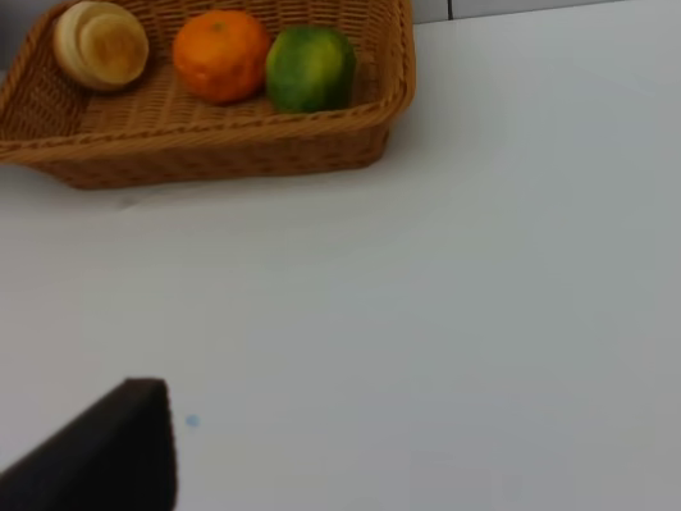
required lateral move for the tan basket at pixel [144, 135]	Left.
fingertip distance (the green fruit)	446 millimeters.
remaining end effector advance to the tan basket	388 millimeters.
